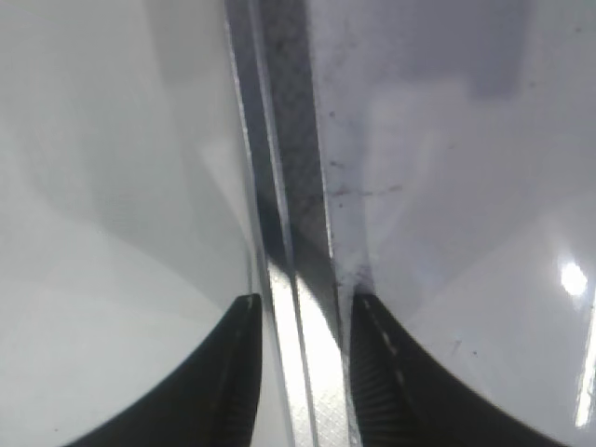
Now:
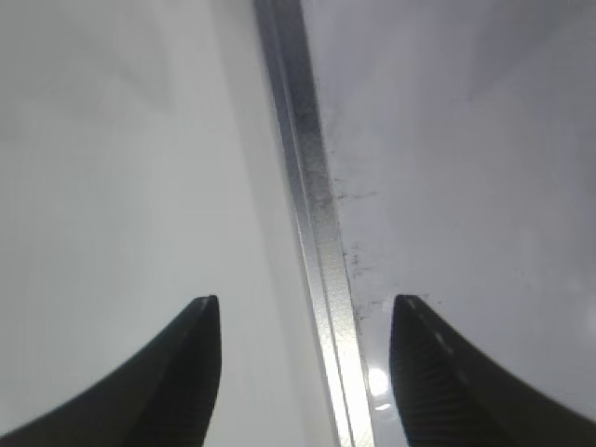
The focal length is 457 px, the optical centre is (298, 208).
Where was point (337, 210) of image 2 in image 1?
[329, 211]
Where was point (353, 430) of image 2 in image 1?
out of view
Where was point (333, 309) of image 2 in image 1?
[313, 356]
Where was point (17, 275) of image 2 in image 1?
out of view
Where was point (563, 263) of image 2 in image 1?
out of view
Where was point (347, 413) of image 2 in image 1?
out of view
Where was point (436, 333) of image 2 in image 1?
on the gripper
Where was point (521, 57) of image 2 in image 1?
out of view
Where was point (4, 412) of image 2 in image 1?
out of view
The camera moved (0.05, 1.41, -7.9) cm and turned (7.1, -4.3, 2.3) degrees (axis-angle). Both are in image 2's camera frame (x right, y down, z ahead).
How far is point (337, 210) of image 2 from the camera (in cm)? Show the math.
Same point in image 1: (329, 211)
Lens distortion: small
With the camera's turn undone = (329, 211) rotated by (-7.1, 4.3, -2.3) degrees = (365, 266)
Disparity in y = 266 - 210 = 56 px
Pixels from centre = 266 - 208 = 58 px
Depth = (focal length * move down - pixels from centre * move ahead) / disparity = (457 * 1.41 - 58 * (-7.9)) / 56 = (644.37 - (-458.2)) / 56 = 1102.57 / 56 = 19.7 cm
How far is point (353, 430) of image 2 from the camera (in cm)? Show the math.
Same point in image 1: out of view, so can't triangulate
Estimated depth ≈ 22.8 cm
